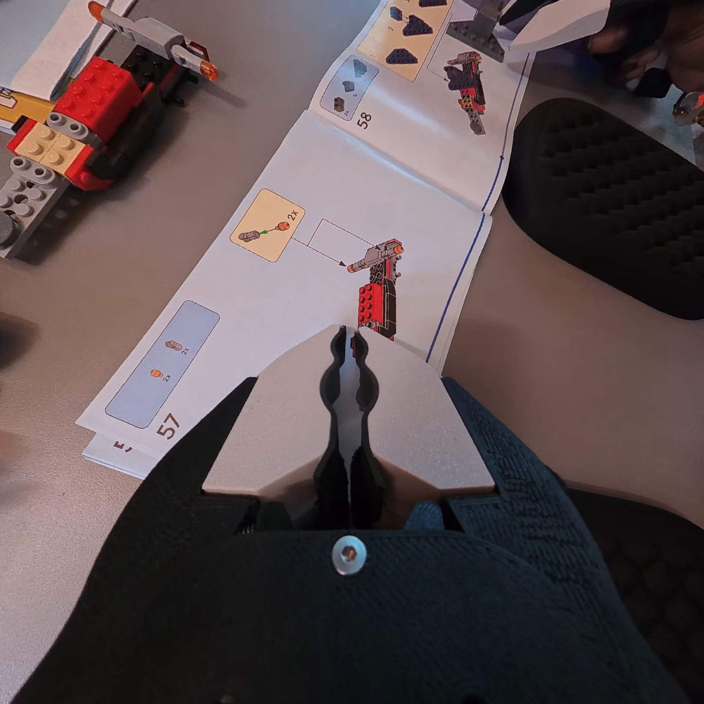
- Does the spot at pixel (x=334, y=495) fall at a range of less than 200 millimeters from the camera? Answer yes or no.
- yes
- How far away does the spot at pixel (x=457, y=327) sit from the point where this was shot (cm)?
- about 16.3 centimeters
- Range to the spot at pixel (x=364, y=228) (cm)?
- about 16.4 centimeters
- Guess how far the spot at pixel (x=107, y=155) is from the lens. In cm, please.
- about 13.3 centimeters
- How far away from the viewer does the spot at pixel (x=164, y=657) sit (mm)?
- about 39 millimeters
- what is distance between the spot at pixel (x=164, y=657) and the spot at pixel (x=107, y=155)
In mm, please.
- about 181 millimeters
